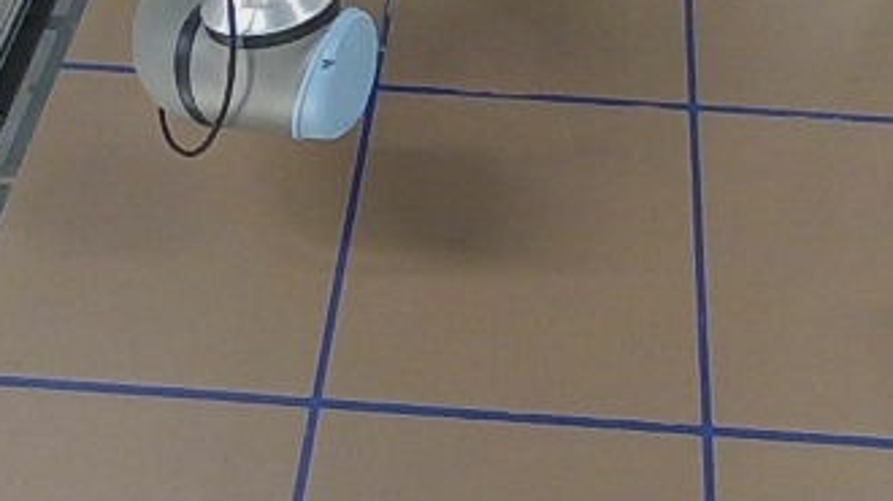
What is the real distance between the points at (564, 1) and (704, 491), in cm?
64.5
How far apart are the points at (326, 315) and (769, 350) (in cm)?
47.5
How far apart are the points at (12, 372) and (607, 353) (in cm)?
62.2
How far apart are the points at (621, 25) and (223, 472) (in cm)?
71.8
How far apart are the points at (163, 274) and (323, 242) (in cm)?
17.7
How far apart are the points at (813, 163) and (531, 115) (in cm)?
34.1
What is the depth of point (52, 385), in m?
1.033
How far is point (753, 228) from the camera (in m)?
1.140
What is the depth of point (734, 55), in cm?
128.7
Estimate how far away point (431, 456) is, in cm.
99.3
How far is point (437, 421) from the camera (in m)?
1.011
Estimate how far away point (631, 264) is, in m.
1.116
